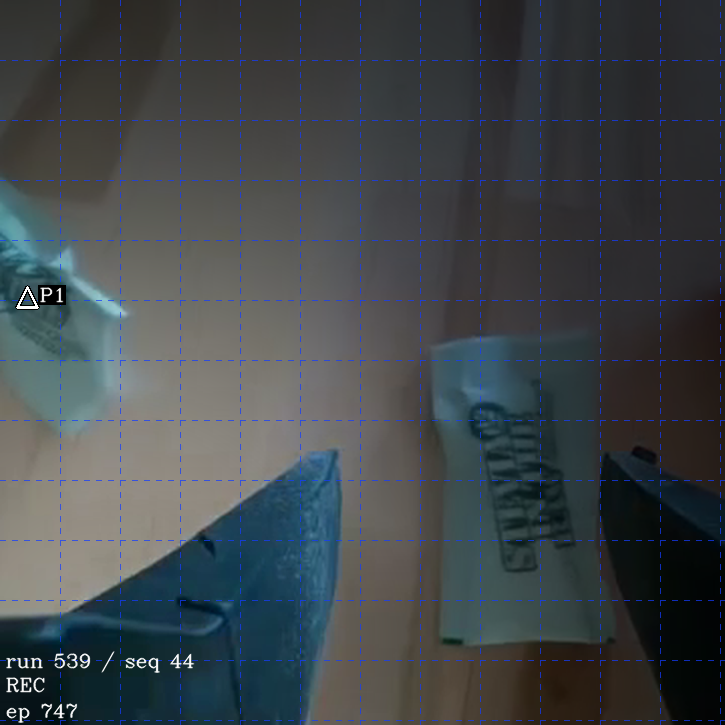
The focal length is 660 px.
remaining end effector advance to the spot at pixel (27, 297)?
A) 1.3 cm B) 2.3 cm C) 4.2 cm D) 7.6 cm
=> C
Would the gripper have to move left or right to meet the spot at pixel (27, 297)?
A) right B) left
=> B
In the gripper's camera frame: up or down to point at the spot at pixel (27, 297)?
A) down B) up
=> B
